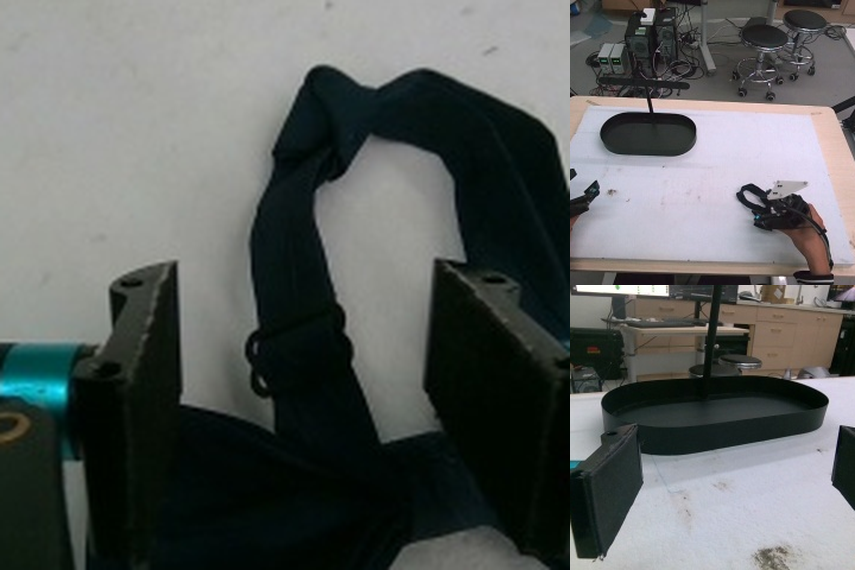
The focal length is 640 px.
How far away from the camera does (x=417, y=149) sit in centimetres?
16.0

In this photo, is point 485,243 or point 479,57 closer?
point 485,243

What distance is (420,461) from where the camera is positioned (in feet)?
0.32

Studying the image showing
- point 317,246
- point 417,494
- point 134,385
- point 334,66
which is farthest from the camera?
point 334,66

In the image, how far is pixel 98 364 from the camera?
2.85 inches

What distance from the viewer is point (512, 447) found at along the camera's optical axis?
79 mm

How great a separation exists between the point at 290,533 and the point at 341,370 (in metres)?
0.03

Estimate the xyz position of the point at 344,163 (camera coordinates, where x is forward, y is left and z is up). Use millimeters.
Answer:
(145, -13, 27)

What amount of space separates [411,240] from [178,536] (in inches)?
3.41

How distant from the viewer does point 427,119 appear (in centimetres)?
15.5

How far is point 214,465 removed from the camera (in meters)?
0.09

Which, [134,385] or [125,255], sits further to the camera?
[125,255]

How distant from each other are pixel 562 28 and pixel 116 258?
0.453 ft

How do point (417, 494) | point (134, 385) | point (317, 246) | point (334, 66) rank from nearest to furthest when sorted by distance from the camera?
point (134, 385) → point (417, 494) → point (317, 246) → point (334, 66)

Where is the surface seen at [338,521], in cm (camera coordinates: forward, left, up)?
(10.6, -0.9, -3.9)

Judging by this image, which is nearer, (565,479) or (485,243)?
(565,479)

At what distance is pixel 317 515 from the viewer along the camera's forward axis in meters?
0.11

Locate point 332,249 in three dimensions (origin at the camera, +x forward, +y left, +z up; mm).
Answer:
(145, -10, 8)

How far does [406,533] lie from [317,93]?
9.6cm

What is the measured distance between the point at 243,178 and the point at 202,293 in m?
0.03

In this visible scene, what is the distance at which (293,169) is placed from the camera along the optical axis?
14.4 cm

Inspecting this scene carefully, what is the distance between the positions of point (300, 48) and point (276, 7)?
1.6 centimetres

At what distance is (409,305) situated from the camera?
14.2 cm
